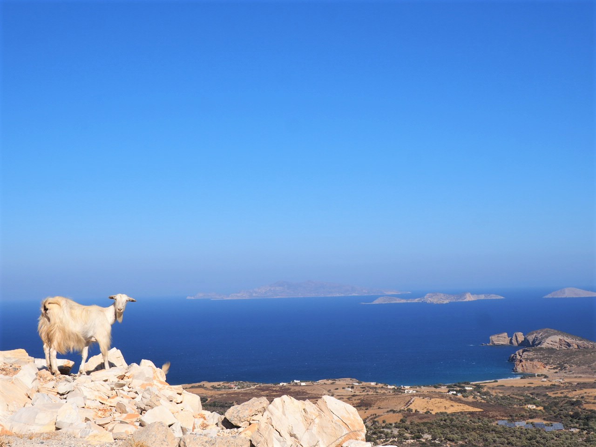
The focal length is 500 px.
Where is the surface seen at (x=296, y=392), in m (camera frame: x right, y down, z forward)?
(-0.11, 16.58, 49.25)

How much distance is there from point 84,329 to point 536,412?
3696cm

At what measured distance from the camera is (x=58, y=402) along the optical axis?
1039 centimetres

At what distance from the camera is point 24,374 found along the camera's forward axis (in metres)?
11.6

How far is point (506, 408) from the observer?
40.2m

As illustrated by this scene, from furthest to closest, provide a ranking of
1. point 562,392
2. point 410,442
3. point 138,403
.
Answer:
1. point 562,392
2. point 410,442
3. point 138,403

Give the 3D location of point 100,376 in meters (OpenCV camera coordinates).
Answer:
(-5.08, 3.94, 12.91)

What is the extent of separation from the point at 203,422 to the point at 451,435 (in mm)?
20109

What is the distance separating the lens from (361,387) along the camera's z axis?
54.0m

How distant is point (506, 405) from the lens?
142 feet

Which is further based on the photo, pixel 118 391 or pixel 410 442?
pixel 410 442

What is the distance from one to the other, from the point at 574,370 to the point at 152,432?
84656 millimetres

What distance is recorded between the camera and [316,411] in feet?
34.0

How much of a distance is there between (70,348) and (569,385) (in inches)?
2390

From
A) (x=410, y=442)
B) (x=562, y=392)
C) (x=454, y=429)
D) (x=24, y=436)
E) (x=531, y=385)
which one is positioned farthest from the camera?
(x=531, y=385)

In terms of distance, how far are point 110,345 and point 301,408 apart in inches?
261

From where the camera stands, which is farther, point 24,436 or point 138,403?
point 138,403

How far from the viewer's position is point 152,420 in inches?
416

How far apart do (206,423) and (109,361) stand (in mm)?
5313

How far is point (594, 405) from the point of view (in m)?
42.6

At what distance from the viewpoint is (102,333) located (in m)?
13.8

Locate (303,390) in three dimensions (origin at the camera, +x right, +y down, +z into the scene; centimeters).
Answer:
(55, 1709, 5134)

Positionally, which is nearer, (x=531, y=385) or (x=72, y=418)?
(x=72, y=418)
